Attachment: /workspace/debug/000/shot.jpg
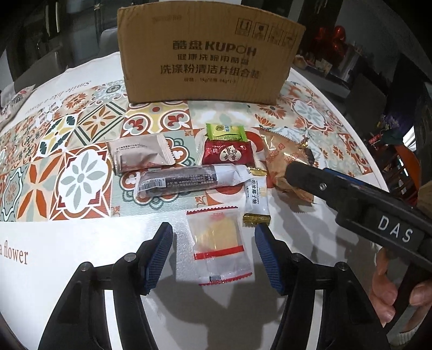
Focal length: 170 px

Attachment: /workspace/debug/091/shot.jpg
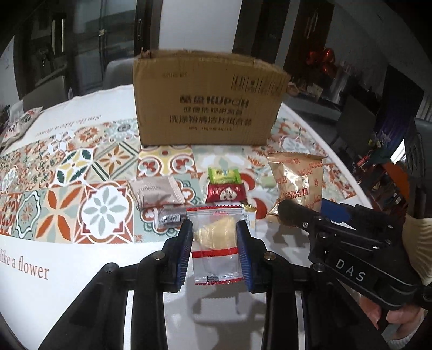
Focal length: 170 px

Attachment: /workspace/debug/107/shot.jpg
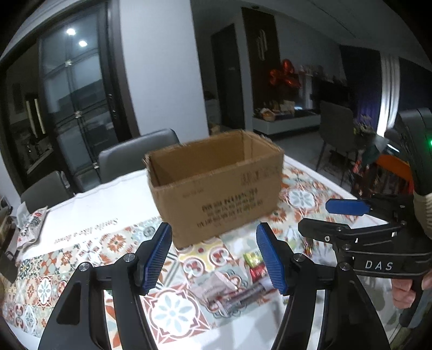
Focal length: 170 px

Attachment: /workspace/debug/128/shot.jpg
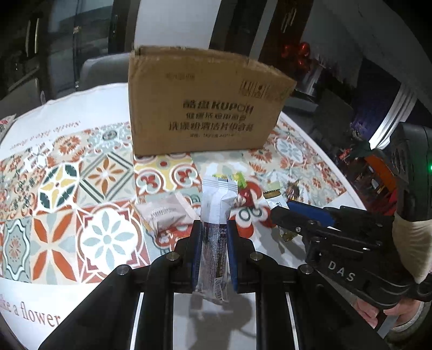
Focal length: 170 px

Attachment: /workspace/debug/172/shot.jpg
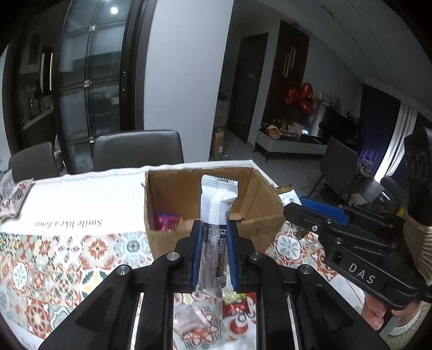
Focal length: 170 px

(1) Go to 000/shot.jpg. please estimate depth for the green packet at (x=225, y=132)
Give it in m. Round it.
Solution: 0.18
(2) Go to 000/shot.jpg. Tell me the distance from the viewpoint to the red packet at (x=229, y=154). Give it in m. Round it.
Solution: 0.16
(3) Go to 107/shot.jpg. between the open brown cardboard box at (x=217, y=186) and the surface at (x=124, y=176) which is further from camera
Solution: surface at (x=124, y=176)
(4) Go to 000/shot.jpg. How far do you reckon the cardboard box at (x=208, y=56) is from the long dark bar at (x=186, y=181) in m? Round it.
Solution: 0.16
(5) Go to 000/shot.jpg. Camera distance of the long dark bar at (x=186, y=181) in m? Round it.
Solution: 0.14
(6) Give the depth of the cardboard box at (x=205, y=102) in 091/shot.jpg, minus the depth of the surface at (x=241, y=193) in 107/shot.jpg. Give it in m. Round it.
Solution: -0.06
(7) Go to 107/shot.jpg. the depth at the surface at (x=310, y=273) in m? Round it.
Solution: 0.06
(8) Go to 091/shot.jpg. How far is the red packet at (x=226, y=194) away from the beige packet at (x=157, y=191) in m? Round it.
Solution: 0.08
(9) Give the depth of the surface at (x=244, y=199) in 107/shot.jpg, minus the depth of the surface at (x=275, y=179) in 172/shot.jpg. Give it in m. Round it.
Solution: -1.77
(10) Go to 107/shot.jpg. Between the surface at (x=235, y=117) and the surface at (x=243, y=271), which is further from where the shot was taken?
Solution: surface at (x=235, y=117)
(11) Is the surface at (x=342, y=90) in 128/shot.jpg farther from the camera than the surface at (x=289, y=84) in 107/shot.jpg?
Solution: yes
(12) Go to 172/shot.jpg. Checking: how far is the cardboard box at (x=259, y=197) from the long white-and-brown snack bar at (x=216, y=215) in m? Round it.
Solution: 0.25
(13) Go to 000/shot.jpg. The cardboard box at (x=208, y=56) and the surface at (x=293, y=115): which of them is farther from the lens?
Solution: surface at (x=293, y=115)
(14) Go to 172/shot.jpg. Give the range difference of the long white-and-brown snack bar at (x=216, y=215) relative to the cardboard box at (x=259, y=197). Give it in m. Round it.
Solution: -0.23
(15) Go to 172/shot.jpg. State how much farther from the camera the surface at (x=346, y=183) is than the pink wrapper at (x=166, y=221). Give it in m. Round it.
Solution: 0.77
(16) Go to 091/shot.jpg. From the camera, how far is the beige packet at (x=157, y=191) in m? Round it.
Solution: 0.19
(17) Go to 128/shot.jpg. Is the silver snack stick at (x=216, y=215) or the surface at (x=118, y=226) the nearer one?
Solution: silver snack stick at (x=216, y=215)
